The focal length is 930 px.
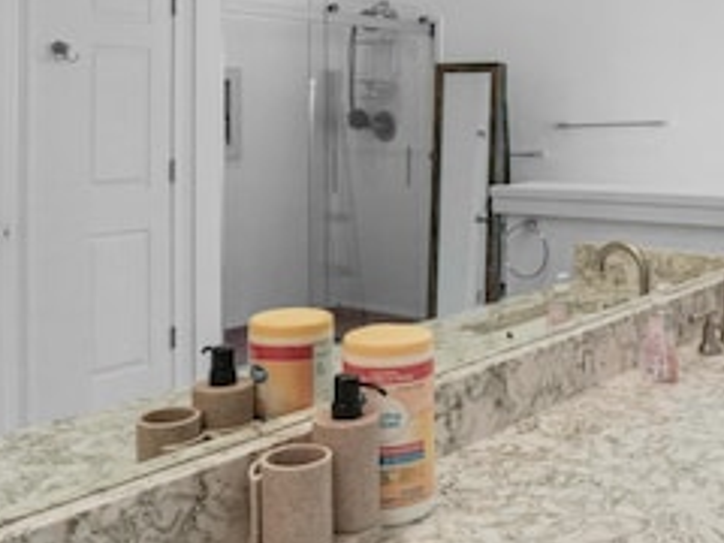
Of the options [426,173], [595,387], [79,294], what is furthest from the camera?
[595,387]

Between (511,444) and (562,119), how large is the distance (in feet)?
1.84

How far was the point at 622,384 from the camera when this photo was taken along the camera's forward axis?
164 centimetres

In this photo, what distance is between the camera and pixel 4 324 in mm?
964

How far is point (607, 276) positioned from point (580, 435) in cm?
52

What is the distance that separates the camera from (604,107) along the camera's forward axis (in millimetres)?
1629

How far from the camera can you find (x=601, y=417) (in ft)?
4.81

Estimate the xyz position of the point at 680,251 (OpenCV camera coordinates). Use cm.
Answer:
(73, -4, 206)

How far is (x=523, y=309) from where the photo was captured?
161cm

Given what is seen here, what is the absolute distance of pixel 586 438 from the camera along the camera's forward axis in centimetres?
138

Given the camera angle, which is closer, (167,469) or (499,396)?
(167,469)

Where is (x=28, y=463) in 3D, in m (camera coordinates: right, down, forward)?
(-0.30, 0.17, 1.02)

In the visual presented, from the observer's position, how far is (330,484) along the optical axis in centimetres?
104

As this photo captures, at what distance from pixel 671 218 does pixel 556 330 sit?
0.53 meters

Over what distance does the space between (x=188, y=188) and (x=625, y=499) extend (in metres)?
0.64

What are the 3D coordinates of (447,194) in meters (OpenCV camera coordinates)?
(0.13, -0.12, 1.40)

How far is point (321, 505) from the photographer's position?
3.35 ft

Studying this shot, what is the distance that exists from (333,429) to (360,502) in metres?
0.08

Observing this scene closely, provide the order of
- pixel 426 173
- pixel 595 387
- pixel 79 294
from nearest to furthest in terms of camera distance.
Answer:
pixel 79 294 → pixel 426 173 → pixel 595 387

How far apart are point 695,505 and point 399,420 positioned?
1.24 ft

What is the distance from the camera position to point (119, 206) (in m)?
1.01

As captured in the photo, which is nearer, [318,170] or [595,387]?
[318,170]
